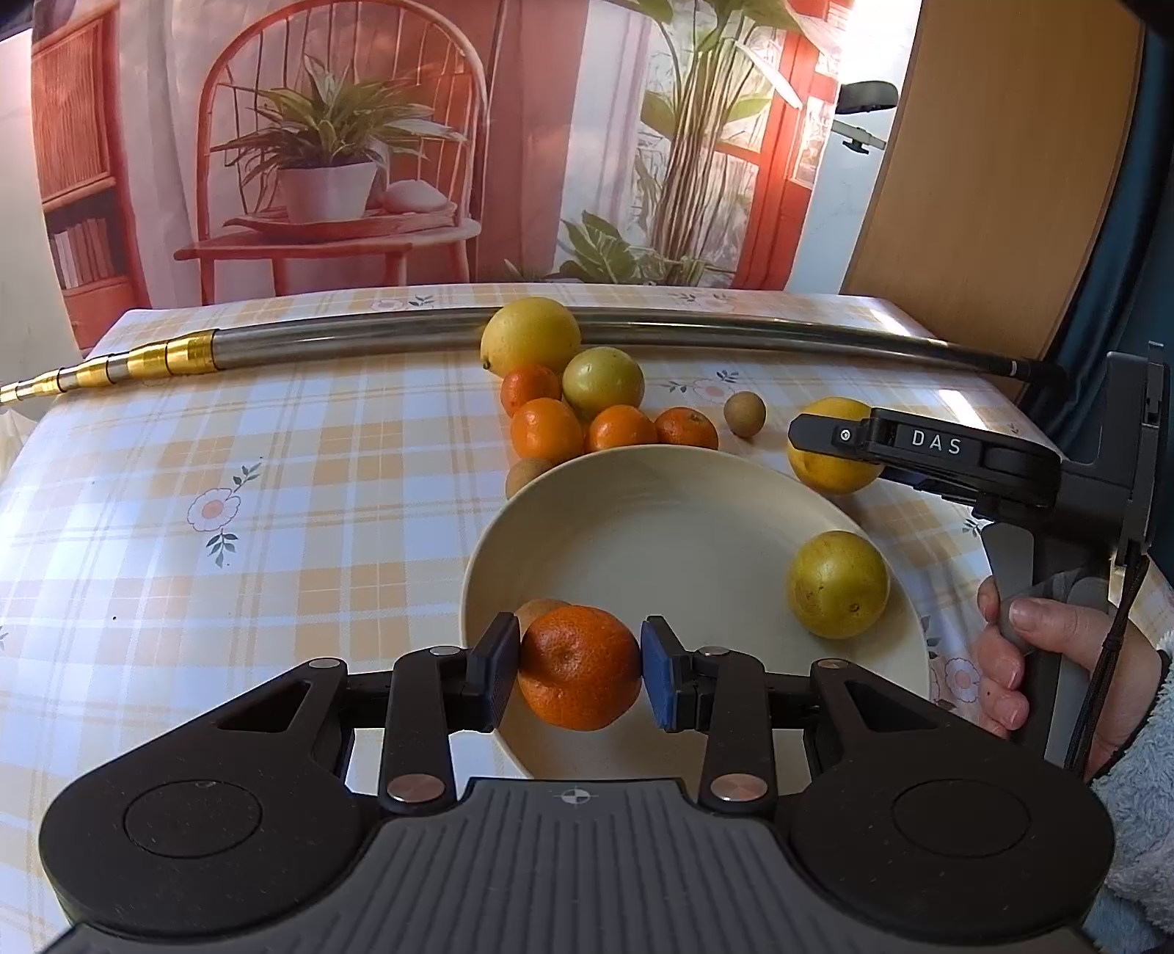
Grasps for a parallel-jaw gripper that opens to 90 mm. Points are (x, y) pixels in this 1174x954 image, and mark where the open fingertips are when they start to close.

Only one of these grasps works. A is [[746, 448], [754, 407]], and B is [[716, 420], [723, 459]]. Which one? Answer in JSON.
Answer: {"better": "A", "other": "finger_hits_object"}

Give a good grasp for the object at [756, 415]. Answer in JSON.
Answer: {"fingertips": [[709, 395], [770, 455]]}

